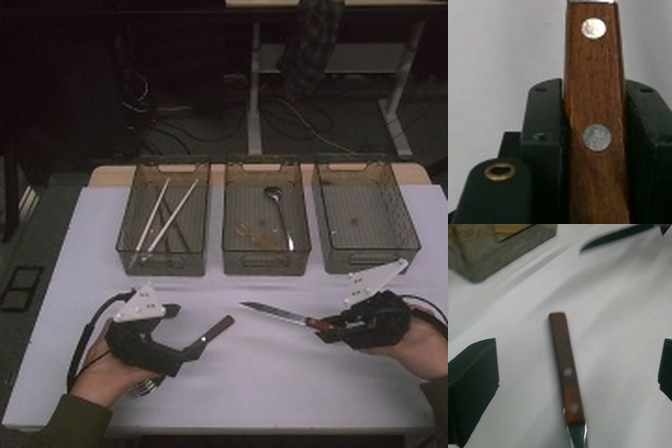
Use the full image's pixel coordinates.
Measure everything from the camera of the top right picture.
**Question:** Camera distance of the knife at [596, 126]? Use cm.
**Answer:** ~7.8cm

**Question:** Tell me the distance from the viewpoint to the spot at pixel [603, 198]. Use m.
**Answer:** ~0.072m

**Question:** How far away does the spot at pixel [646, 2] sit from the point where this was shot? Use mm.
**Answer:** ~176mm

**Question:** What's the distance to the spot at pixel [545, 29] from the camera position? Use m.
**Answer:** ~0.174m

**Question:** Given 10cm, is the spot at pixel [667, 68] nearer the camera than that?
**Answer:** No

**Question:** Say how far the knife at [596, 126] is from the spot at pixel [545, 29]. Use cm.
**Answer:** ~10.6cm

